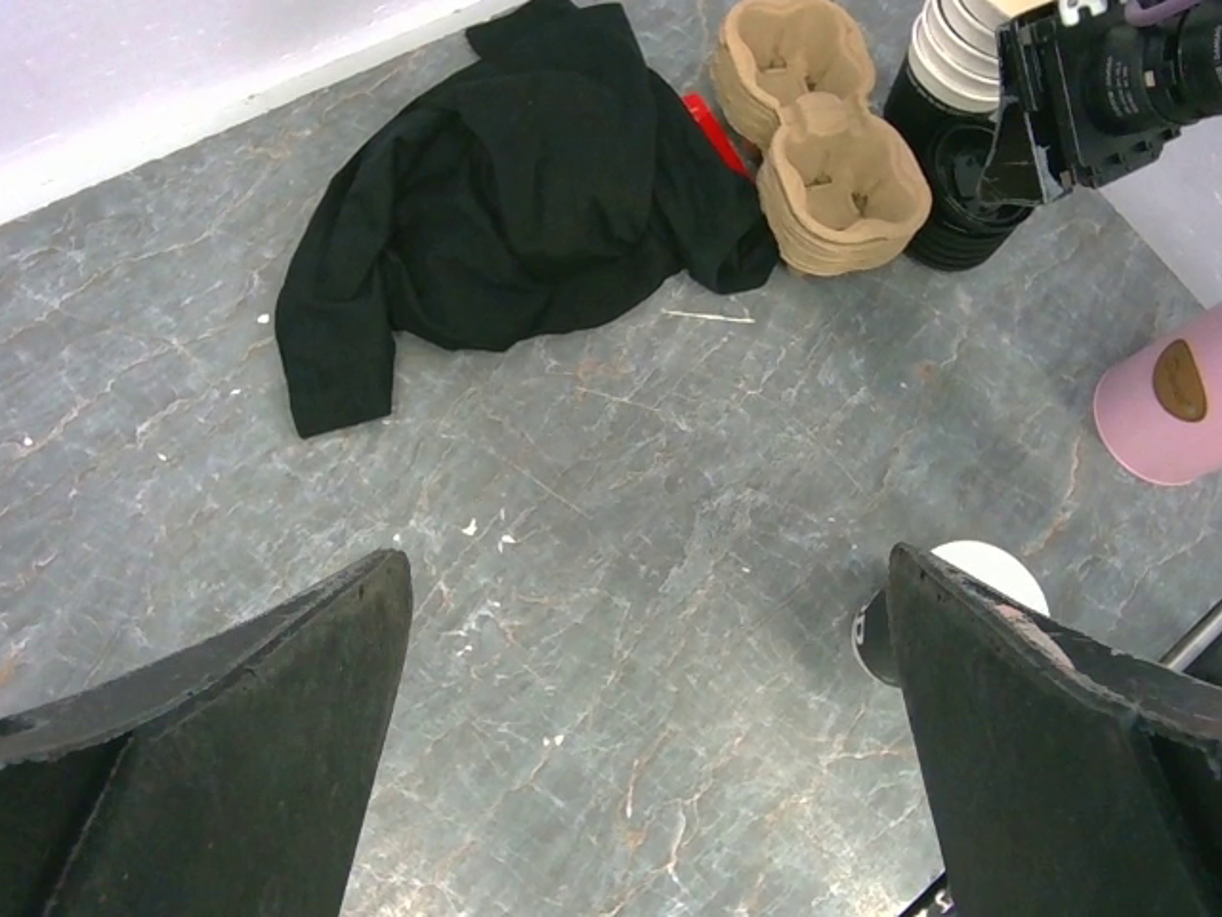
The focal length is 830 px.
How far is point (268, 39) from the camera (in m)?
0.594
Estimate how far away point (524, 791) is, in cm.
49.3
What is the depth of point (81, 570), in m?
0.491
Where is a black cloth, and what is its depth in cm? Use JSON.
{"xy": [539, 191], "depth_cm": 54.3}
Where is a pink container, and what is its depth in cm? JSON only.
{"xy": [1201, 402], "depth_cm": 54.4}
